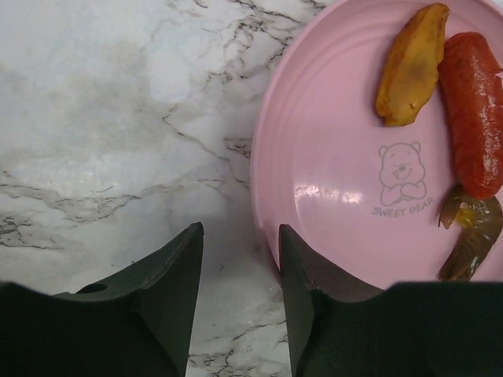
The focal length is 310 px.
Operator: If the camera pans left, does the red sausage leave the frame later or earlier than whatever is at the centre right now?
[A] earlier
[B] later
Robot: A
Operator: If you ran np.fliplr on the photo, which side would the red sausage appear on, left or right?
[A] left
[B] right
Robot: A
Operator: Which vertical edge of the picture, left or right, is nearest to the pink plate at <327, 162>?
[A] right
[B] left
Robot: A
Operator: Reading the photo right to left like a line of Arabic text, do you come to the pink plate at <327, 162> after or before the photo's centre?
[A] after
[B] before
Robot: B
